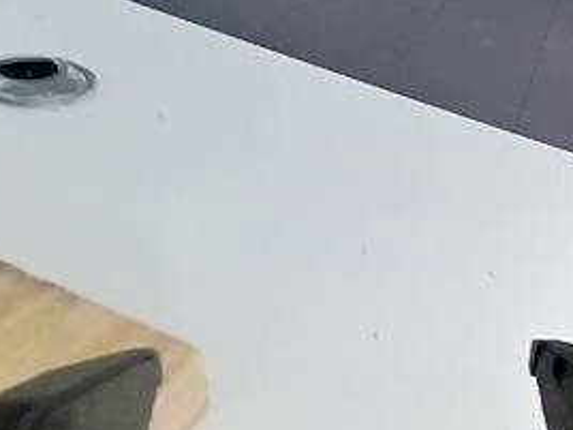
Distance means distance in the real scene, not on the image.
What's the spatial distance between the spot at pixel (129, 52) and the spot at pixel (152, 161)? Roughly 4.5 in.
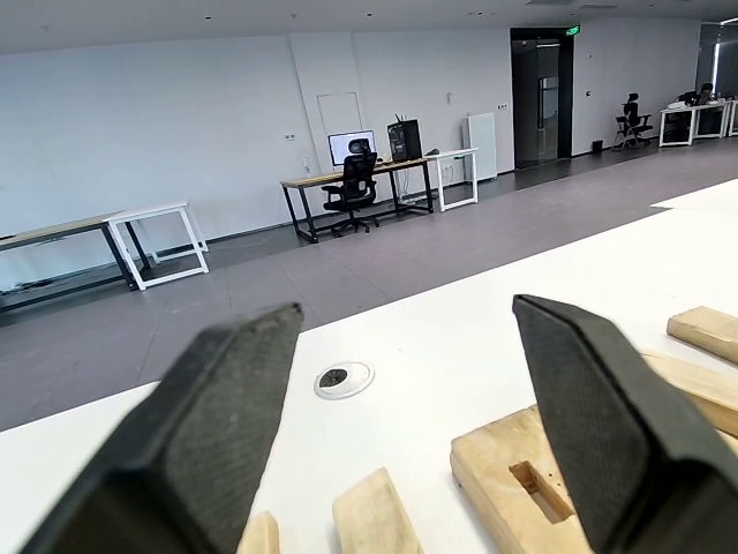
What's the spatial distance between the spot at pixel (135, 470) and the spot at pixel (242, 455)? Roughly 0.9 in.
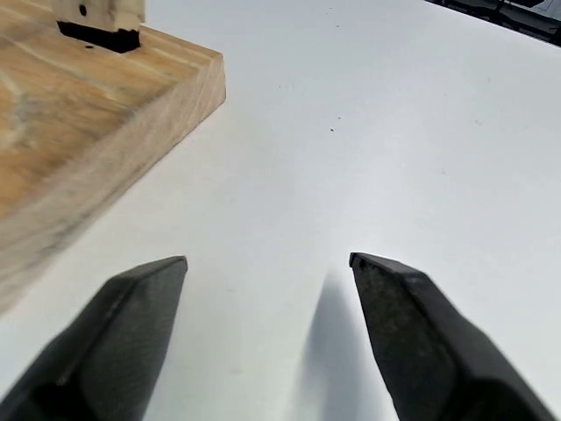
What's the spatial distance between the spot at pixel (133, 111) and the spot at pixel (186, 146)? Roughly 1.4 in.
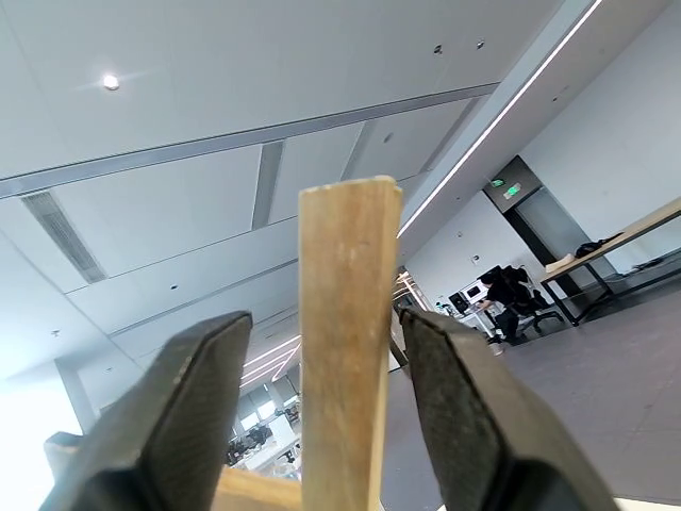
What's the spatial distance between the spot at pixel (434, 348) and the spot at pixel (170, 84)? Roughly 62.9 in.
